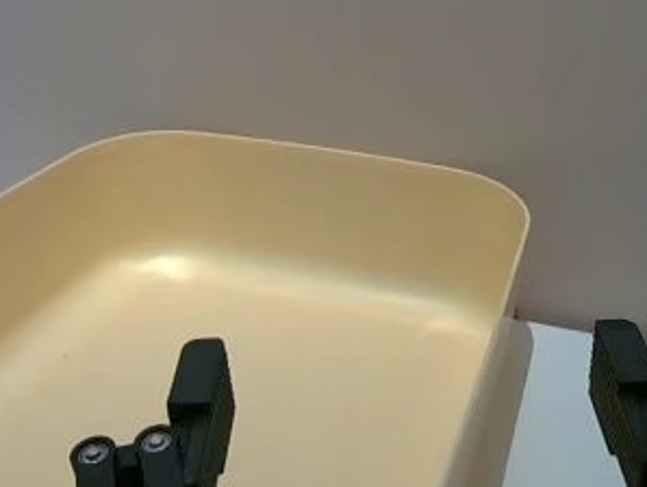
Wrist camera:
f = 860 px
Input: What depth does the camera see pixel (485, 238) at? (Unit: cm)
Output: 42.4
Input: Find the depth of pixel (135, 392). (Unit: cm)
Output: 41.4
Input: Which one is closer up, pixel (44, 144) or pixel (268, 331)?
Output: pixel (268, 331)
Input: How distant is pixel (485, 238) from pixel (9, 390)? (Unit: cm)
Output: 23.6
